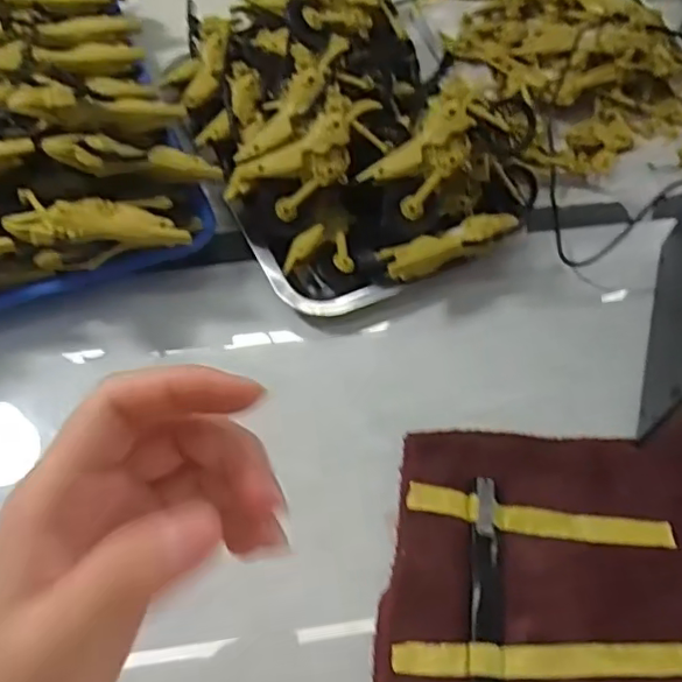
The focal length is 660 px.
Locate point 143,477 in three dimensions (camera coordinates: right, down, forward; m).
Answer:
(-0.062, 0.043, 0.202)

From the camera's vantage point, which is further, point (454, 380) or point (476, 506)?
point (454, 380)

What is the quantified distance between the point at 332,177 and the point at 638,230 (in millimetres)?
245

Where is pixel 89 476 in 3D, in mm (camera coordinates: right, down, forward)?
(-69, 37, 178)

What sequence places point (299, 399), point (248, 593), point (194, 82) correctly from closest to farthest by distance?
point (248, 593)
point (299, 399)
point (194, 82)

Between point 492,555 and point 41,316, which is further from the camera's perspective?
point 41,316

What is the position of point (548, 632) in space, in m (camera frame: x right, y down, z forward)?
(0.117, 0.165, 0.359)

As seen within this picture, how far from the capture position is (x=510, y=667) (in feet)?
1.135

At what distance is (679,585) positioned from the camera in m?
0.373

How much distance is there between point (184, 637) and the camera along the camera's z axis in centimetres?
32.9

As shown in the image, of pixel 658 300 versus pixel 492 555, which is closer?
pixel 492 555

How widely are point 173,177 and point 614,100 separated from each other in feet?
1.222

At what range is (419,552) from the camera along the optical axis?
0.375 m

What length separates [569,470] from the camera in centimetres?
40.2

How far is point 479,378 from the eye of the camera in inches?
18.17

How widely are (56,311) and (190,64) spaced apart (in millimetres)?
238

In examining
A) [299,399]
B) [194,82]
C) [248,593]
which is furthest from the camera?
[194,82]

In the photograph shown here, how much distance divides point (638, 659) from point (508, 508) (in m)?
0.105

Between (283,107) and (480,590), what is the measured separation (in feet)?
1.149

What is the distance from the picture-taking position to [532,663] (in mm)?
347

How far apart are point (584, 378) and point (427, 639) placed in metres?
0.213

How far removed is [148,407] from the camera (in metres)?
0.178

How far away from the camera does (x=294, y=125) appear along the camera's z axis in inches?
18.79
